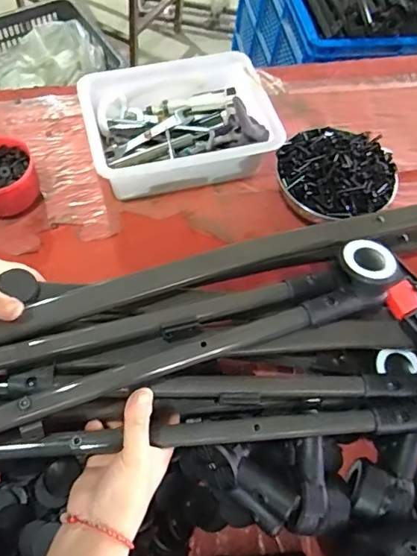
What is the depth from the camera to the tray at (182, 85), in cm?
66.8
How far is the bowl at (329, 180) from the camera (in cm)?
62.7
